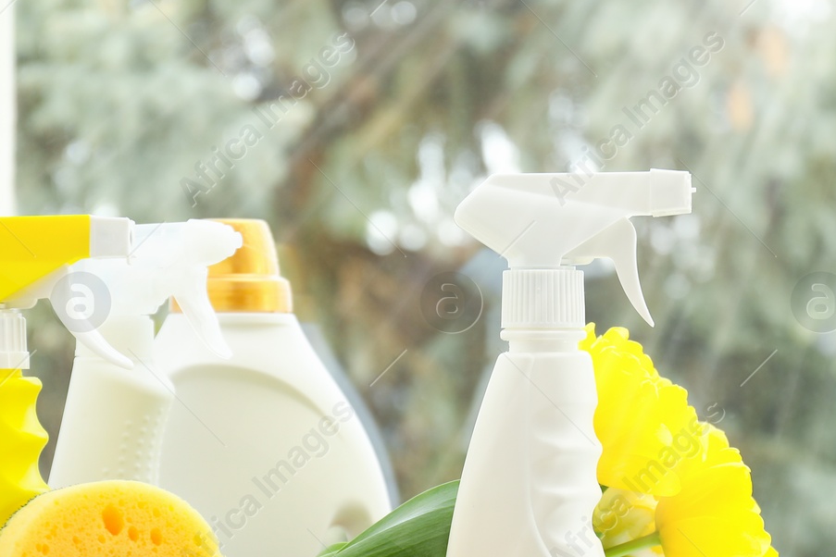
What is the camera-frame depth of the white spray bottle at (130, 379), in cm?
137.3
